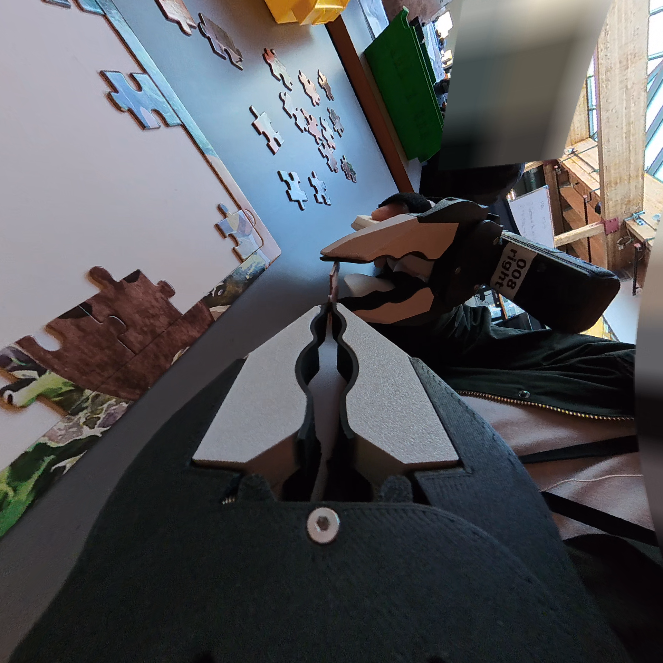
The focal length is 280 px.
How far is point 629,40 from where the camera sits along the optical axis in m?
3.869

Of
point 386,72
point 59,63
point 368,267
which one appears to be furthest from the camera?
point 386,72

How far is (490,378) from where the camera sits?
380 mm

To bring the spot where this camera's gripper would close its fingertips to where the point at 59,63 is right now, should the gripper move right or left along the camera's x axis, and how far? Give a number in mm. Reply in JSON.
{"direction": "left", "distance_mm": 138}

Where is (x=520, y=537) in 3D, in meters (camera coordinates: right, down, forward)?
(0.035, 0.038, 0.052)

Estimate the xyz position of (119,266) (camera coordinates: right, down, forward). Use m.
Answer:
(-0.108, -0.033, 0.142)

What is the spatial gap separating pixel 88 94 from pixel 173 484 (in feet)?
0.679

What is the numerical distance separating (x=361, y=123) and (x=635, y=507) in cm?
68.4

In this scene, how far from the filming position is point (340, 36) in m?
0.575

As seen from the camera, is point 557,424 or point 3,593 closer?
point 3,593

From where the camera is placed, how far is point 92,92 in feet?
0.496

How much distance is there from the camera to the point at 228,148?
230mm

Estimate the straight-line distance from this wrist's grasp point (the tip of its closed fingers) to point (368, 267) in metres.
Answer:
0.279

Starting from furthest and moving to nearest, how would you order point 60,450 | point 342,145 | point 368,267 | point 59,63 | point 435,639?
1. point 342,145
2. point 368,267
3. point 59,63
4. point 60,450
5. point 435,639

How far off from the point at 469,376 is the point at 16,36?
0.482 metres

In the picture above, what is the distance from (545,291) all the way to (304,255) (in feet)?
0.670

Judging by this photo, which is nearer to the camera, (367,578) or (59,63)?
(367,578)

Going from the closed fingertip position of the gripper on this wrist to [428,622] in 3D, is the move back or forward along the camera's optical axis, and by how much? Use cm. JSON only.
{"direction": "back", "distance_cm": 11.3}

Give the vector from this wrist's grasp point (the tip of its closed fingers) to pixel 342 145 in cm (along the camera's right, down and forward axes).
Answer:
(1.8, -28.5, 29.4)

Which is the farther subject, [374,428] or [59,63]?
[59,63]

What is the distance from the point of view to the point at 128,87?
0.169 meters

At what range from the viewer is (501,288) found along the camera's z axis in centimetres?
23.2

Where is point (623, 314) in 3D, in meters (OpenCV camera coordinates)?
(5.079, -0.298, 4.845)

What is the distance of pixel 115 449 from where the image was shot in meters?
0.123

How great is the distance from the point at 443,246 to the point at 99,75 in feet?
0.752

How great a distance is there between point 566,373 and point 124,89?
0.499 m

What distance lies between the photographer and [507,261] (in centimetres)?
22.6
